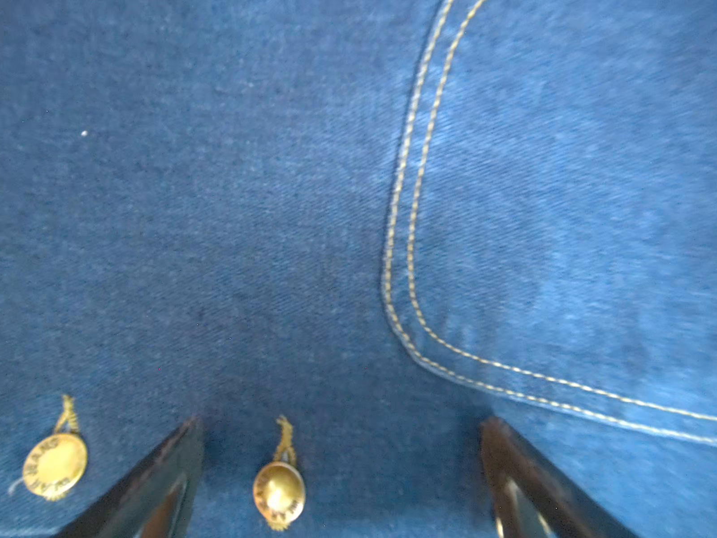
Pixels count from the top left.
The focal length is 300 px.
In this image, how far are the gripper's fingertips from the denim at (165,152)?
Roughly 4.0 in.

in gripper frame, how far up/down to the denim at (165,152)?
Up 2.9 in.

